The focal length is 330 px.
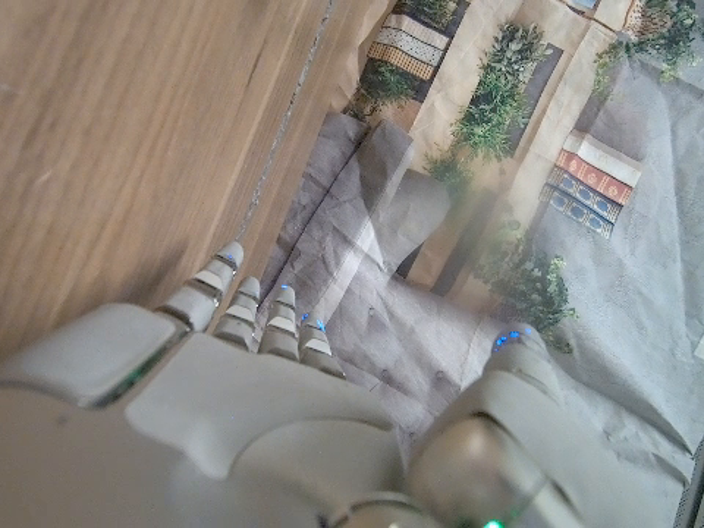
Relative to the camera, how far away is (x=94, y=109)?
3.61 inches

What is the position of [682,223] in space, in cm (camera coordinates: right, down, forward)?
(57.8, -6.4, 66.6)

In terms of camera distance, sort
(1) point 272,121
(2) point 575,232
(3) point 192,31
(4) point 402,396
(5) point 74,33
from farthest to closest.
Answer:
(2) point 575,232 > (4) point 402,396 > (1) point 272,121 > (3) point 192,31 > (5) point 74,33

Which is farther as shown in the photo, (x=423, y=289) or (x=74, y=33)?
(x=423, y=289)

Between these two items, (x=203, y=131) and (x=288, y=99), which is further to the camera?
(x=288, y=99)

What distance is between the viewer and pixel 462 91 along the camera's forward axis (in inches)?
24.50

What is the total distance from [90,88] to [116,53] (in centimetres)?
1.4

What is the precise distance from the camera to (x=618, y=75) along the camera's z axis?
0.660 m

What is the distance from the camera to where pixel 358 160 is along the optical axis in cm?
61.2

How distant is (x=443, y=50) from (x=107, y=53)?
653 millimetres

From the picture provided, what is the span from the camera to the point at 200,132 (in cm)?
16.2

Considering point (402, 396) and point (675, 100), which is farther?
point (675, 100)

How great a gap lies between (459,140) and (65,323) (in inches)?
24.40

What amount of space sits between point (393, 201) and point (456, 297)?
19.7 cm

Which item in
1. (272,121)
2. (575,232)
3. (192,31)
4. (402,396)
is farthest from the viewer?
(575,232)

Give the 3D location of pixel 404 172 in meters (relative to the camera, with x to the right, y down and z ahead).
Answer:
(0.087, -0.147, 0.597)

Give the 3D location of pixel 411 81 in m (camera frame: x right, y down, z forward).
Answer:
(0.100, -0.297, 0.609)

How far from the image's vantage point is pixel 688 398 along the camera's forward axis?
2.162ft

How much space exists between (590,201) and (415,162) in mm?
318

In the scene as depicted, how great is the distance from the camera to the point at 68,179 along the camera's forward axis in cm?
9.0

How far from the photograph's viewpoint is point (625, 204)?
0.654m

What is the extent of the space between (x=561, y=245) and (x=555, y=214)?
51 mm

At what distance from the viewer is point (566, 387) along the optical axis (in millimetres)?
651
